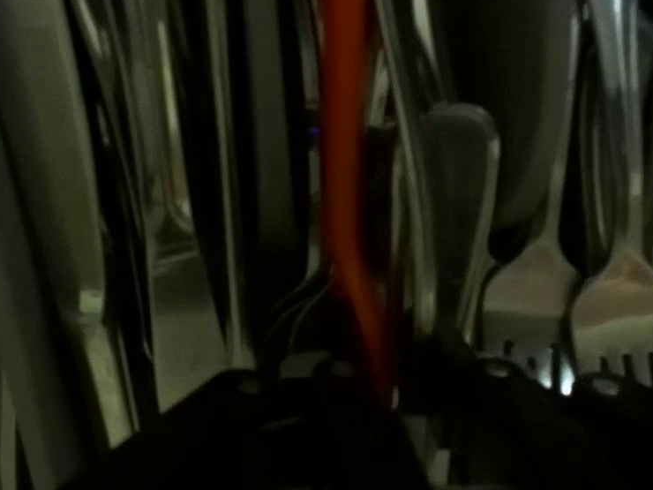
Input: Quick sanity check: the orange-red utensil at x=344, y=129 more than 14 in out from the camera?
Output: No.
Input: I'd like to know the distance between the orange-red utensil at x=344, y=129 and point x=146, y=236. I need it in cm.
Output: 5
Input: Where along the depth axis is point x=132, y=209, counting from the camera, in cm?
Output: 15
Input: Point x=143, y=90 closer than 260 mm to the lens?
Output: Yes.
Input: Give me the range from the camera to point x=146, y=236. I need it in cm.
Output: 15
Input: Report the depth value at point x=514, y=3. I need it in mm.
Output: 154
